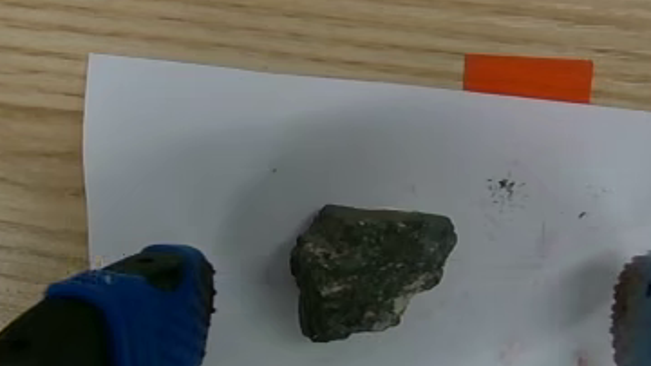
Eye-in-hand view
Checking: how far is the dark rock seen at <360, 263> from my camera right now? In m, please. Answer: 0.109 m or so.
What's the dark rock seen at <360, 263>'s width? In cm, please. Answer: Roughly 2.3 cm.
